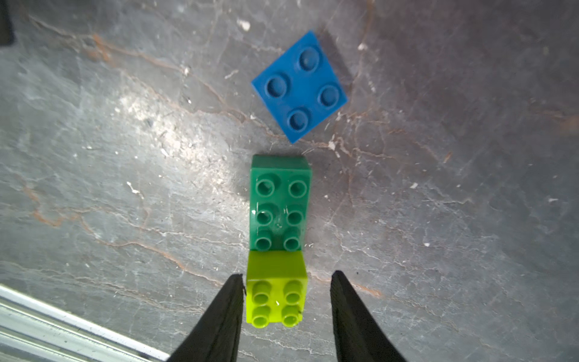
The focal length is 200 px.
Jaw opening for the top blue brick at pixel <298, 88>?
0.031 m
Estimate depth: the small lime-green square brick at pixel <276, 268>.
0.106 m
